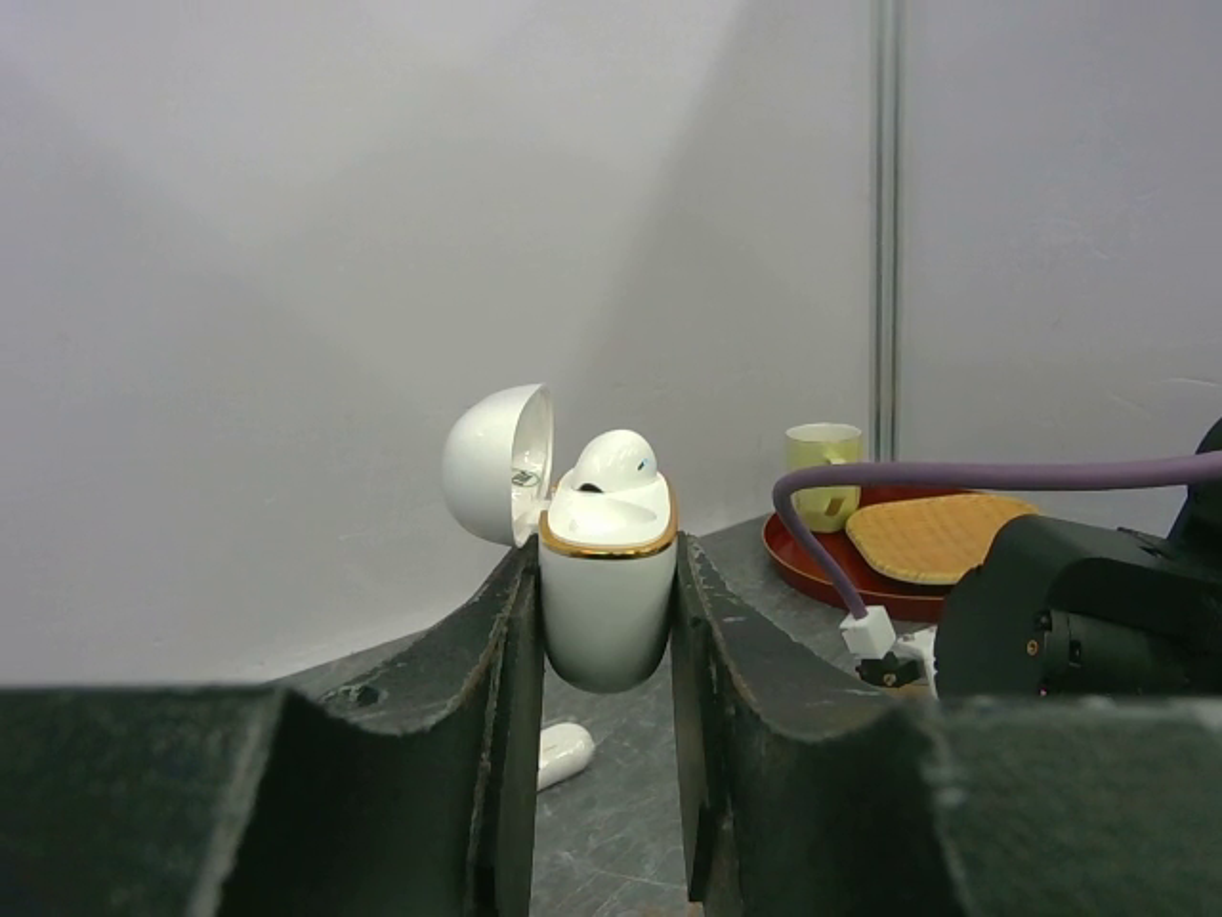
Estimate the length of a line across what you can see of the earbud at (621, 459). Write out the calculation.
Actual size ≈ 1.6 cm
Edges: (573, 468), (654, 454)
Size in the image = √((654 − 573)² + (468 − 454)²) = 82 px
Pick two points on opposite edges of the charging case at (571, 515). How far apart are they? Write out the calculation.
Actual size ≈ 5.1 cm
Edges: (492, 396), (662, 652)
Size in the image = √((662 − 492)² + (652 − 396)²) = 307 px
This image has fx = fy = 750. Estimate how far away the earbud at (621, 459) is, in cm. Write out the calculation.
Distance = focal length × actual size ÷ size in the image = 750 × 1.6 ÷ 82 = 14.6 cm
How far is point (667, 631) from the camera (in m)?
0.124
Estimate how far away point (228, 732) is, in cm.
3.4
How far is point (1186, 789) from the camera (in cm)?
3.2
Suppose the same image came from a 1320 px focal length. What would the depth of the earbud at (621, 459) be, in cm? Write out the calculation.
Distance = focal length × actual size ÷ size in the image = 1320 × 1.6 ÷ 82 = 25.8 cm
